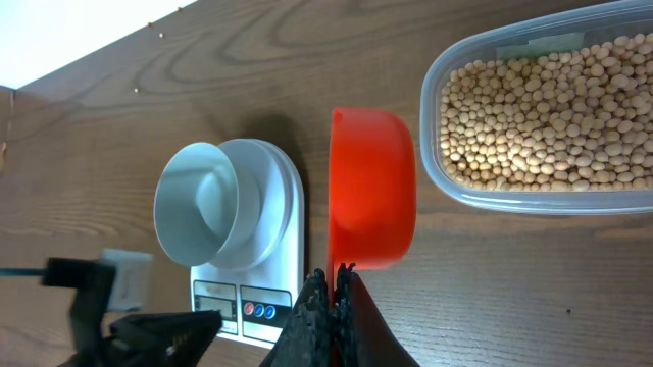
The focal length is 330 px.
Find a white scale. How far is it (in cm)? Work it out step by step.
Pixel: (246, 284)
Edge pixels: (232, 340), (276, 146)
Size in pixels = sqrt((276 - 232)^2 + (340 - 146)^2) = 199 px
Real size ≈ 21.7 cm
Distance from the camera = focal length * real size / size in pixels = 330 * 21.7 / 199 = 36.0 cm
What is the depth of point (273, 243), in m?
0.327
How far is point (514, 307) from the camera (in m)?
0.250
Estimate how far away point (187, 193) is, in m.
0.365
